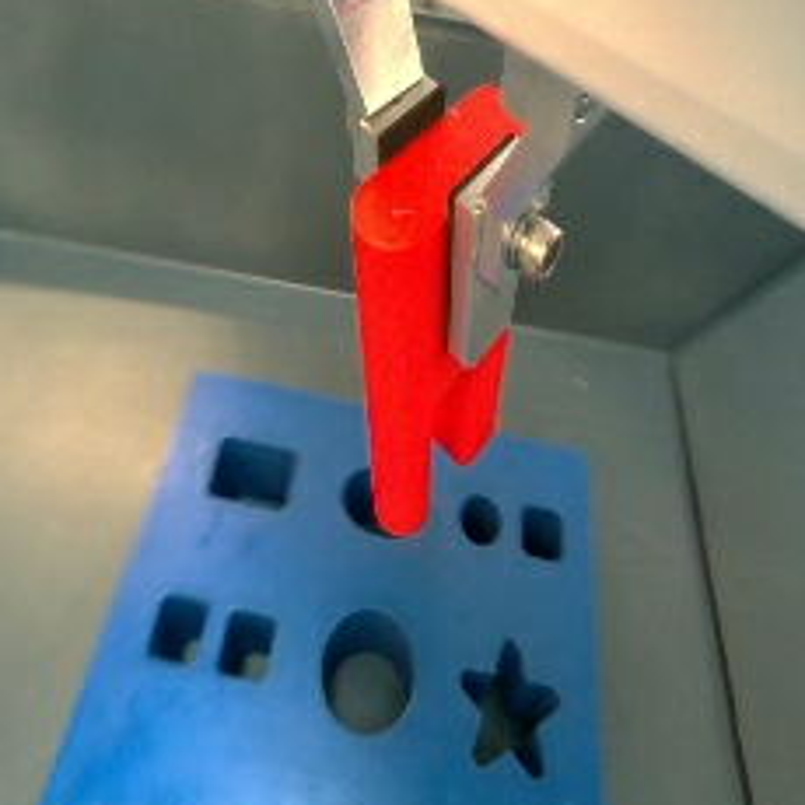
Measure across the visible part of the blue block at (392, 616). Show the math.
Real size: about 23.0 cm
Edge pixels: (110, 616), (593, 616)
Size in the image = 593 - 110 = 483 px
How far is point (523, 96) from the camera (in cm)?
9.7
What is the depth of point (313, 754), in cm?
23.1
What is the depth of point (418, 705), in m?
0.244
